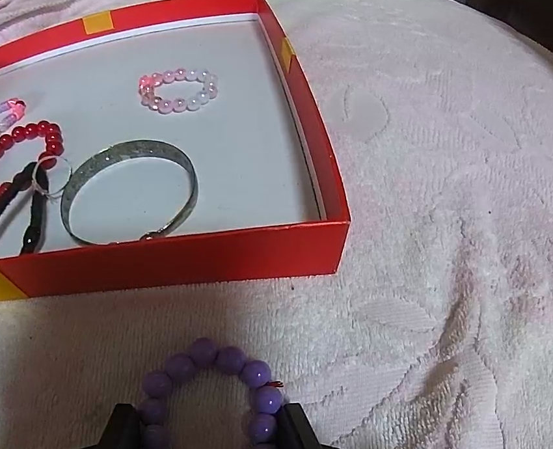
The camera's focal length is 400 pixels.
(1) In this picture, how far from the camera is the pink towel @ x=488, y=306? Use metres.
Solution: 0.148
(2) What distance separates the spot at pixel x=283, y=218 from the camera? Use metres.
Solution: 0.166
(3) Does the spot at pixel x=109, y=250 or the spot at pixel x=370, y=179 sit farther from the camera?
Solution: spot at pixel x=370, y=179
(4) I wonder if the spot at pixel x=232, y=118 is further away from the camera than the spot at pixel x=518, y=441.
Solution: yes
